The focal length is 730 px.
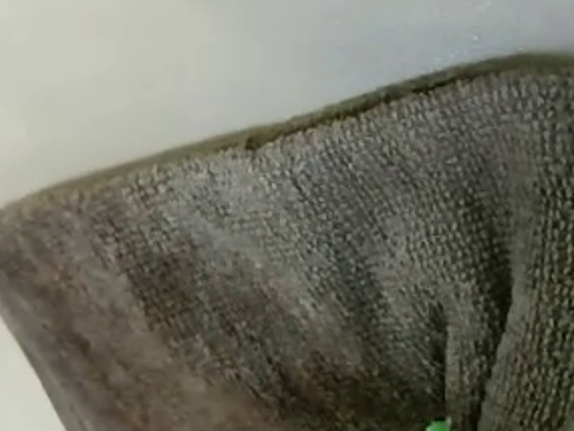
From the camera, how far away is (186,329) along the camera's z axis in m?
0.15

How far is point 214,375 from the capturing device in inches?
6.07

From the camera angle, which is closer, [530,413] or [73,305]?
[530,413]

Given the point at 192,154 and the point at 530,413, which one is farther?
the point at 192,154

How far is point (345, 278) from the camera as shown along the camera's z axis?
5.40 inches

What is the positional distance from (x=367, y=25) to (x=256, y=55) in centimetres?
2.2

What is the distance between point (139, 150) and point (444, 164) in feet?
0.21

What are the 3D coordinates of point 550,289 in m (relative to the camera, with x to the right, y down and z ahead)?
(0.044, 0.012, 0.118)

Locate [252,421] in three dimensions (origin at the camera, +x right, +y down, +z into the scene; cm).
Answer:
(-0.8, 4.5, 15.5)

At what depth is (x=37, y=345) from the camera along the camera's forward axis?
0.559ft

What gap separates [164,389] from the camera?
16.1 cm

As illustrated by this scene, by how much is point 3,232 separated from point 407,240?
95 mm

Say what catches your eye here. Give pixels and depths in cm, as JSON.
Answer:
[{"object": "brown cloth", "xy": [311, 299], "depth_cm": 14.0}]

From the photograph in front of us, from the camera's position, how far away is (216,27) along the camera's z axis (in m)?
0.14

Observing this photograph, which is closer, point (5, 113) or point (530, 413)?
point (530, 413)

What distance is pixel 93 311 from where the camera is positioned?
0.528 feet

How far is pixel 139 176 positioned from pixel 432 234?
60mm

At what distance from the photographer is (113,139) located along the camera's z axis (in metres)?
0.15
